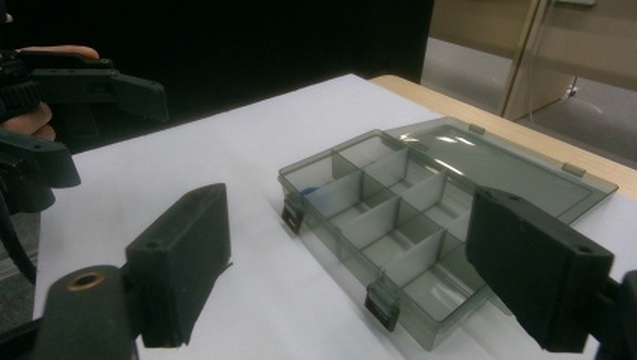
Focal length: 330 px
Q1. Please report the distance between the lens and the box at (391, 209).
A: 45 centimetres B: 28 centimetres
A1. B: 28 centimetres

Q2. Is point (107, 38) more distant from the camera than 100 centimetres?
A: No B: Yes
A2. A: No

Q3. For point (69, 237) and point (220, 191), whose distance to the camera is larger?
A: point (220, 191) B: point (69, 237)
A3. B: point (69, 237)

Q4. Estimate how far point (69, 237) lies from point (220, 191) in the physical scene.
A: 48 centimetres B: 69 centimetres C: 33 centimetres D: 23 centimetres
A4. C: 33 centimetres

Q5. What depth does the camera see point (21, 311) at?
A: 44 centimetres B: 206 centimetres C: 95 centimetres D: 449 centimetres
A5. C: 95 centimetres

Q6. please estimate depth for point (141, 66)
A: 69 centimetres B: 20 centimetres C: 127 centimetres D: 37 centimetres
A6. A: 69 centimetres

